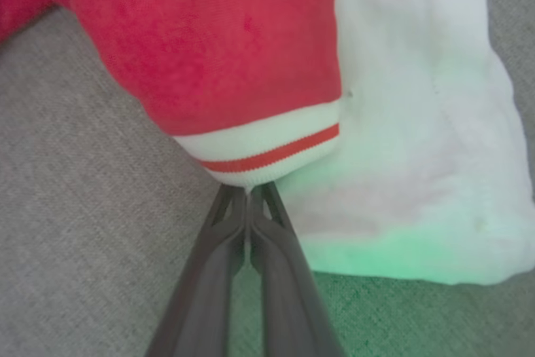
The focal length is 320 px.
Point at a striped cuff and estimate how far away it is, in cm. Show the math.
Location: (258, 151)
Endpoints: (201, 164), (339, 133)
Size in the image = sqrt((339 - 201)**2 + (164 - 133)**2) = 141 px
True size ~ 4.1 cm
Depth = focal length * true size / size in the image = 320 * 4.1 / 141 = 9.3 cm
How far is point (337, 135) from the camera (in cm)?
9.7
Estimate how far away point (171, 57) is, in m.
0.077
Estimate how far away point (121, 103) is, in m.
0.111
